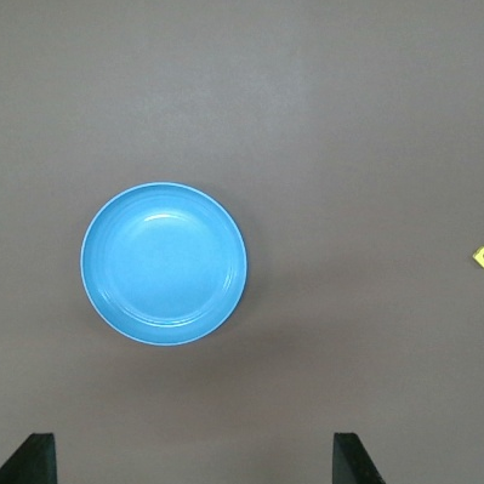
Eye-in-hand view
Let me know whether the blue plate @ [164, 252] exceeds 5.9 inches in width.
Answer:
Yes
